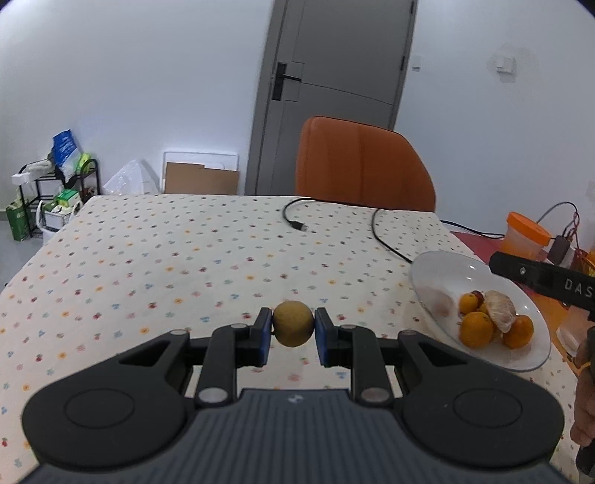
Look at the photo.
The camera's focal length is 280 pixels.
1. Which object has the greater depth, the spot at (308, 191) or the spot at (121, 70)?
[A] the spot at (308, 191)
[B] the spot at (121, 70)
B
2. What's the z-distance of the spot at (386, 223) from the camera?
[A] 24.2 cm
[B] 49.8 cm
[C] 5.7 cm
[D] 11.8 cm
B
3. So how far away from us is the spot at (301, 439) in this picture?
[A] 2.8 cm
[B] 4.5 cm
B
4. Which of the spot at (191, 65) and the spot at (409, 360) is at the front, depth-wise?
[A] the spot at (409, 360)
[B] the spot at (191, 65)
A
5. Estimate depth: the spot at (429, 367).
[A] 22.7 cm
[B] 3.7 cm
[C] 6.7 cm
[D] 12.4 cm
C
